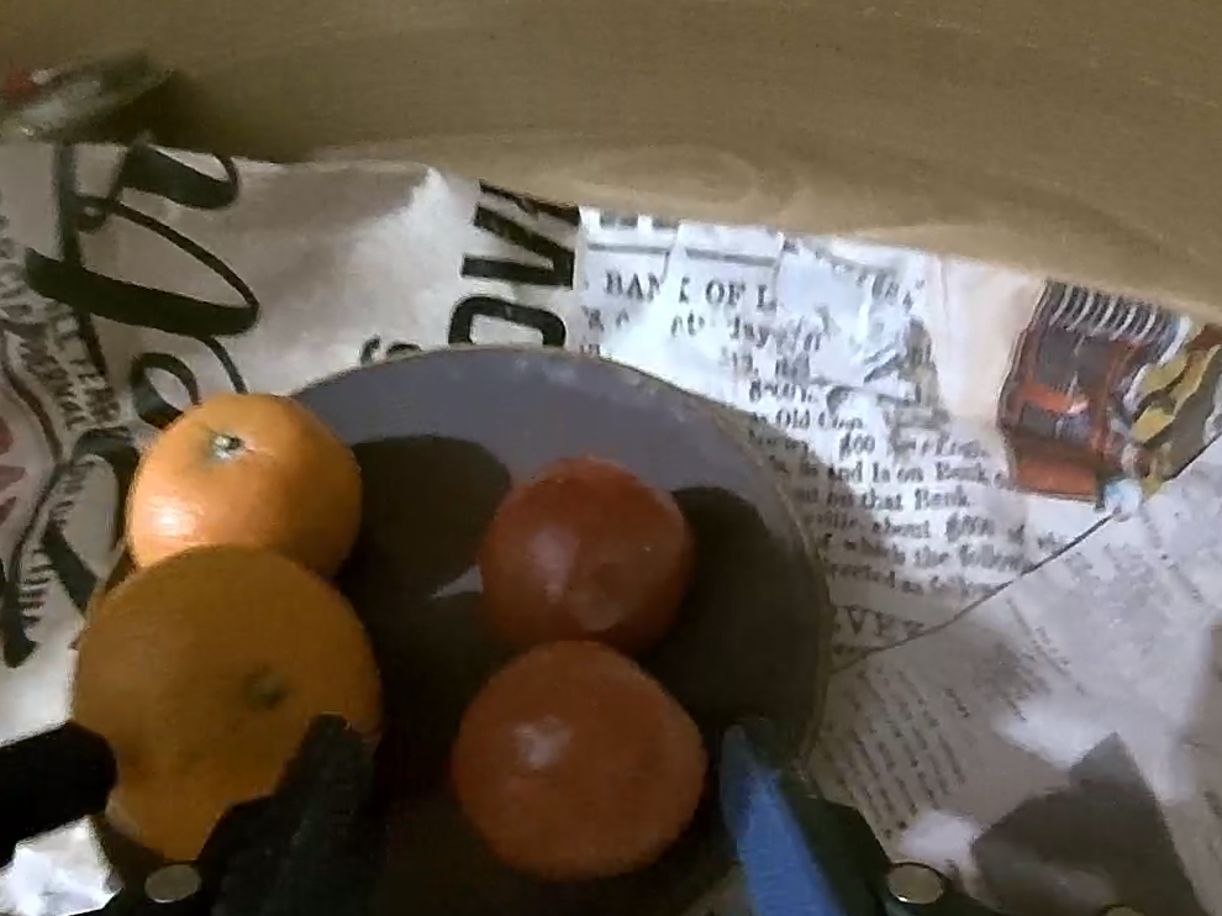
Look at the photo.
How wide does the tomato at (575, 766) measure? approximately 1.8 inches
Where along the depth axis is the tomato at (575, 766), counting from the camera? approximately 5.0 inches
